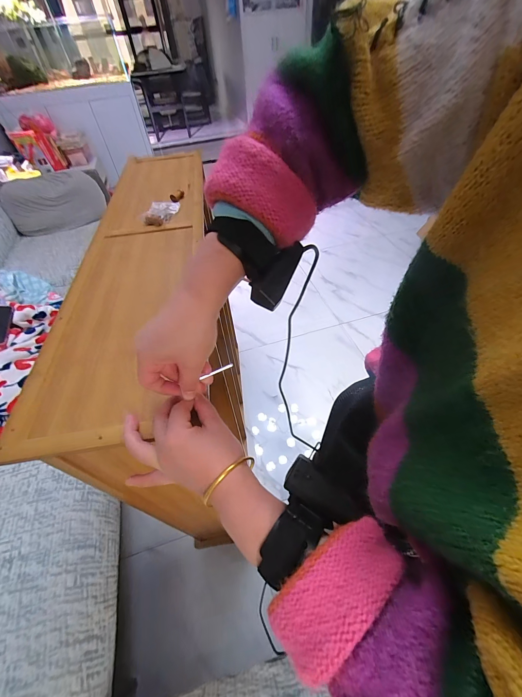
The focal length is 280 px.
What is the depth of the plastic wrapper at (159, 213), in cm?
62.3
